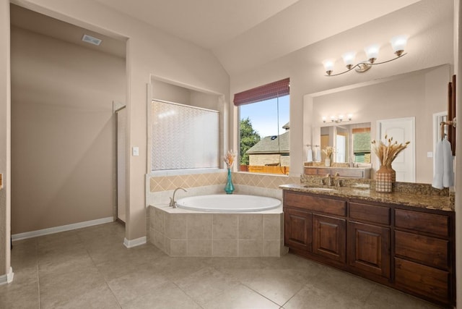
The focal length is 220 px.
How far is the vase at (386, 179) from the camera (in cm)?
226.8
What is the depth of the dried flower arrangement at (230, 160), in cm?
388.6
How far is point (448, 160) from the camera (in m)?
1.76
